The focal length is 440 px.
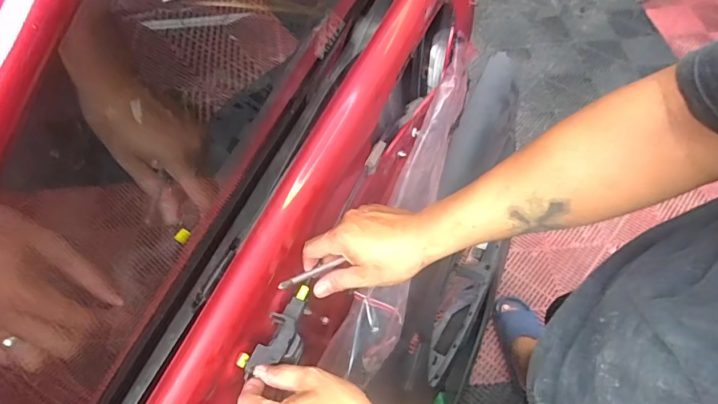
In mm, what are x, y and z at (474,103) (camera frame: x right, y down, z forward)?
(254, -217, 981)

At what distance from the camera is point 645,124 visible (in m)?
0.34

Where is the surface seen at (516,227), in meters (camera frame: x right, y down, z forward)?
(0.145, 0.024, 0.408)

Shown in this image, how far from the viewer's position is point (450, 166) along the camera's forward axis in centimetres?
93.6

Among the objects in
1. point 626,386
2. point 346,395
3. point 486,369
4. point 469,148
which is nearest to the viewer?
point 626,386

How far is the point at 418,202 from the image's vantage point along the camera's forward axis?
0.71 m

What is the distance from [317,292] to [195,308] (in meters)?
0.13

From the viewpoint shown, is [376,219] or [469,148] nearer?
[376,219]

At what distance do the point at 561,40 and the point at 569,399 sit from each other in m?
2.06

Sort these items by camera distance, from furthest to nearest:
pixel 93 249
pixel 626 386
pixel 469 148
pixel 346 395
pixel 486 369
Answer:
pixel 486 369
pixel 469 148
pixel 93 249
pixel 346 395
pixel 626 386

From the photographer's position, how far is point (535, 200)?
38.6cm

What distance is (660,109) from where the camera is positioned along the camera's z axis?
331mm

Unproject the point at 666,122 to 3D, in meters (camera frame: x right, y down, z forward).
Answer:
(0.230, -0.059, 0.331)

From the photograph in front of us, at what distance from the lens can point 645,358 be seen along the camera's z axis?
313 millimetres

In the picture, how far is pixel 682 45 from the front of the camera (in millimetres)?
2100

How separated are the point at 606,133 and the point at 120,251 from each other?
46.6 centimetres

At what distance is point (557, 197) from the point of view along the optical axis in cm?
37.6

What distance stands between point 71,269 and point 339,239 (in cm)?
26.3

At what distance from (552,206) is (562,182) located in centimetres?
2.3

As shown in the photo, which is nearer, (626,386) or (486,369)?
(626,386)

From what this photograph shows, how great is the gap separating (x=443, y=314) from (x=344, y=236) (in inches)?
27.31

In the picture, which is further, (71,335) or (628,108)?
(71,335)

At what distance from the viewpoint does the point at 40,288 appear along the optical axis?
41.6 centimetres
